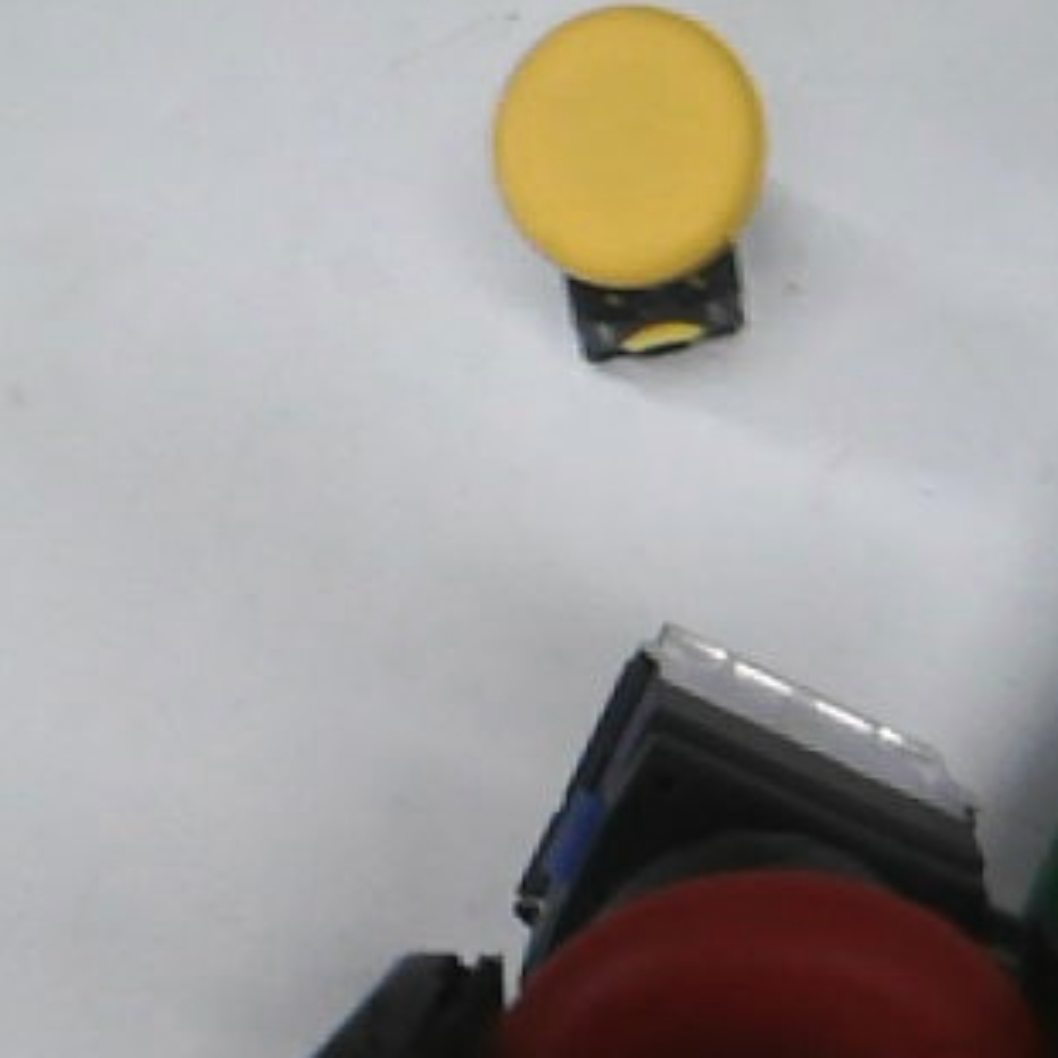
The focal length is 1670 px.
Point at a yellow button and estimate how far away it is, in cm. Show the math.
Position in the image: (629, 117)
Endpoints: (496, 148), (762, 148)
Apparent span = 762 - 496 = 266 px
True span ≈ 3.7 cm
Depth = focal length * true span / apparent span = 1670 * 3.7 / 266 = 23.2 cm
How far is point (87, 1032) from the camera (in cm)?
31.1
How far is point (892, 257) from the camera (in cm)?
31.0
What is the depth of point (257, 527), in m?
0.309
